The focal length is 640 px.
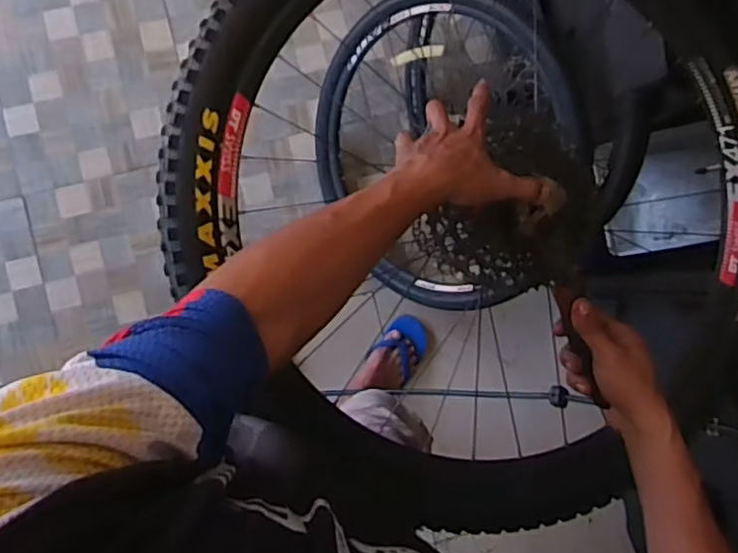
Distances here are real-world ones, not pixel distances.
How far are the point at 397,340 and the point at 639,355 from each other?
88.5cm

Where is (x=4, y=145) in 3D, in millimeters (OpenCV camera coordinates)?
(-806, -293, 1452)

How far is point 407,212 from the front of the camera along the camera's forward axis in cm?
52.9

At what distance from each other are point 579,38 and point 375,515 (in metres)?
0.91

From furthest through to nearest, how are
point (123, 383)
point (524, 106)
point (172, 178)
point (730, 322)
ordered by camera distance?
point (524, 106) → point (730, 322) → point (172, 178) → point (123, 383)

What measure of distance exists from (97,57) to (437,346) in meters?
1.02

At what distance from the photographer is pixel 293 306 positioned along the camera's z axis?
1.455ft

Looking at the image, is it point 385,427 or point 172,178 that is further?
point 385,427

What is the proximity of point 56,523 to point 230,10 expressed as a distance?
53.6 centimetres

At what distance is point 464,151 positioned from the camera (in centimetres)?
58.1

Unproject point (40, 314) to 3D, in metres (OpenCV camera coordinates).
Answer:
(-0.726, 0.082, 1.465)

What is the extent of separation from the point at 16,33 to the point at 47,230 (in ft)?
1.48

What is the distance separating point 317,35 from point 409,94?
0.26 m

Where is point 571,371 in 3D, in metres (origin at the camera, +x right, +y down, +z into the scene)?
(0.204, 0.095, 0.635)

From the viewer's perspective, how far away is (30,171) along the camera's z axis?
4.784ft

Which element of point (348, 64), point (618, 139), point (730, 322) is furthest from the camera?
point (348, 64)

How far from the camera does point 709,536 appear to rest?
51.9 cm

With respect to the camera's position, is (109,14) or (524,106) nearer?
(524,106)

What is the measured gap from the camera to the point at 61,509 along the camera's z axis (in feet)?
0.73

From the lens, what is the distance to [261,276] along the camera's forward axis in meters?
0.43

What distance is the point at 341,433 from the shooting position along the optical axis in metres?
0.69

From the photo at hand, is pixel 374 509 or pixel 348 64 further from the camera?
pixel 348 64

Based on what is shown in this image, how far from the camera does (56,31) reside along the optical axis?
1456 mm
